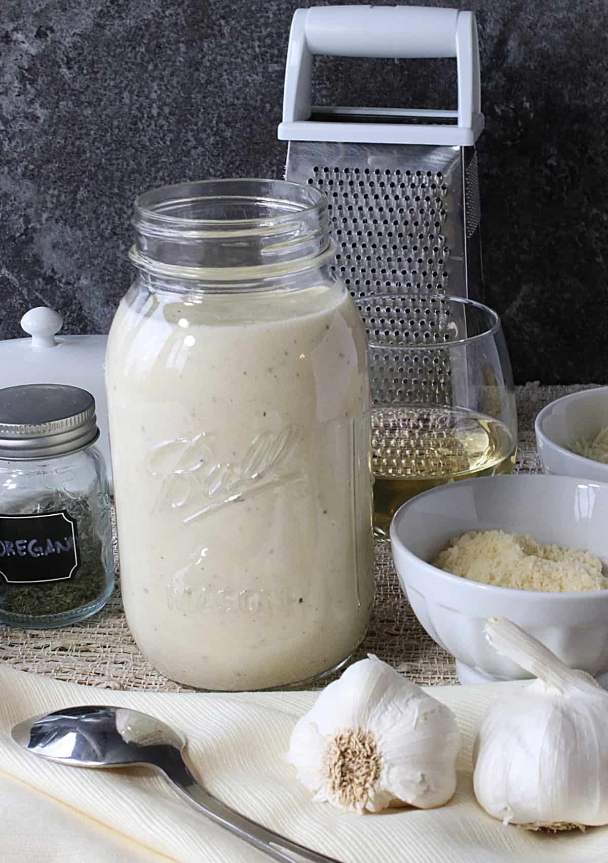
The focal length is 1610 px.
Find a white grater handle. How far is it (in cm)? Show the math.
Position in the image: (382, 44)
Edges: (286, 68), (478, 70)
Span in pixels = √((478 − 286)² + (70 − 68)²) = 192 px
Real span ≈ 8.8 cm
Depth = focal length × real span ÷ span in pixels = 1610 × 8.8 ÷ 192 = 73.8 cm
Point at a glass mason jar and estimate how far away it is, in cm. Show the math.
Position in the image: (241, 438)
Edges: (230, 179), (251, 687)
Span in pixels = √((251 − 230)² + (687 − 179)²) = 508 px
Real span ≈ 17.8 cm
Depth = focal length × real span ÷ span in pixels = 1610 × 17.8 ÷ 508 = 56.4 cm
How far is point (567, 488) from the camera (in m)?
0.610
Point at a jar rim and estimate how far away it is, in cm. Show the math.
Position in the image: (230, 231)
Edges: (136, 234), (329, 229)
Span in pixels = √((329 − 136)² + (234 − 229)²) = 193 px
Real span ≈ 6.6 cm
Depth = focal length × real span ÷ span in pixels = 1610 × 6.6 ÷ 193 = 55.1 cm
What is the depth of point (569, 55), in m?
0.792
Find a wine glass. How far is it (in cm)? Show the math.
Position in the image: (435, 395)
Edges: (387, 538), (439, 295)
Span in pixels = √((439 − 387)² + (538 − 295)²) = 249 px
Real span ≈ 10.3 cm
Depth = focal length × real span ÷ span in pixels = 1610 × 10.3 ÷ 249 = 66.6 cm
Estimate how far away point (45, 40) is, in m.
0.799
